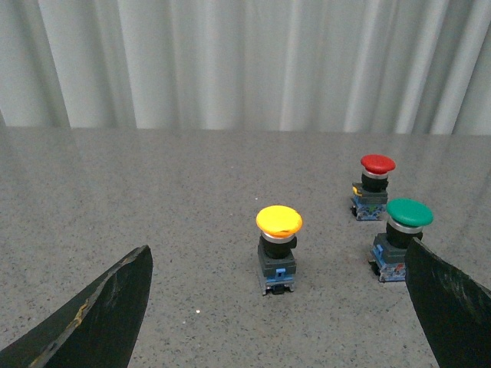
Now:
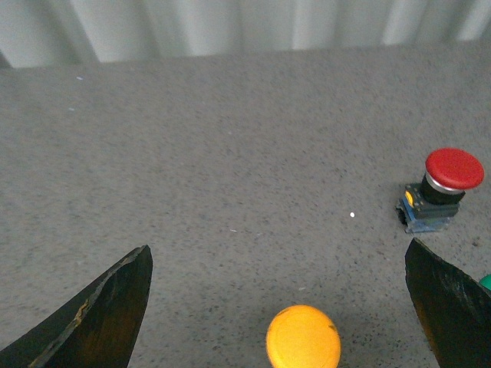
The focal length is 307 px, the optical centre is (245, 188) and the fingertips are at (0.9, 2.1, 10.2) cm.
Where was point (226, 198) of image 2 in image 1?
[227, 199]
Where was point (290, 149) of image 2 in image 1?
[275, 177]
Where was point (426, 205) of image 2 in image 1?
[365, 192]
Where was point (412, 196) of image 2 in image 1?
[356, 188]
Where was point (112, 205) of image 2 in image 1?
[141, 198]
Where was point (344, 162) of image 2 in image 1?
[314, 185]
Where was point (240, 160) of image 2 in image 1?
[239, 180]
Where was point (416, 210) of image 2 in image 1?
[359, 196]
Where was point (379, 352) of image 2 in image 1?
[336, 277]
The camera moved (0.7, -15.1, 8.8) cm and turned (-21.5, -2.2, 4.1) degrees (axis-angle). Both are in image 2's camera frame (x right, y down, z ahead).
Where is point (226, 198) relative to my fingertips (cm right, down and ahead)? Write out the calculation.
Same point in image 1: (227, 199)
Lens distortion: small
Corrected for the turn = (227, 199) rotated by (21.5, 2.2, -4.1) degrees = (235, 81)
Shift in y = 81 - 198 = -117 px
Pixels from centre = 81 - 188 = -107 px
Depth = (focal length * move down - pixels from centre * move ahead) / shift = (307 * (-15.1) - (-107) * 8.8) / (-117) = (-4635.7 - (-941.6)) / (-117) = -3694.1 / (-117) = 31.6 cm
Right of the camera = (x - centre x) * depth / focal length = (226 - 245) * 31.6 / 307 = -2.0 cm
Down from the camera = (y - centre y) * depth / focal length = (198 - 188) * 31.6 / 307 = 1.0 cm
From the fingertips = (right, down, depth) - fingertips = (-2.0, 1.0, 31.6) - (0.9, 2.1, 10.2) = (-2.9, -1.1, 21.4) cm
Is that point where the fingertips would close? no
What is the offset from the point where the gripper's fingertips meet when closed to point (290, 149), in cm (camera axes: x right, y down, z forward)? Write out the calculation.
Same point in image 1: (275, 177)
Lens distortion: small
Corrected for the turn = (275, 177) rotated by (21.5, 2.2, -4.1) degrees = (285, 51)
Shift in y = 51 - 149 = -98 px
Pixels from centre = 51 - 188 = -137 px
Depth = (focal length * move down - pixels from centre * move ahead) / shift = (307 * (-15.1) - (-137) * 8.8) / (-98) = (-4635.7 - (-1205.6)) / (-98) = -3430.1 / (-98) = 35.0 cm
Right of the camera = (x - centre x) * depth / focal length = (290 - 245) * 35.0 / 307 = 5.1 cm
Down from the camera = (y - centre y) * depth / focal length = (149 - 188) * 35.0 / 307 = -4.4 cm
From the fingertips = (right, down, depth) - fingertips = (5.1, -4.4, 35.0) - (0.9, 2.1, 10.2) = (4.2, -6.5, 24.8) cm
Is that point where the fingertips would close? no
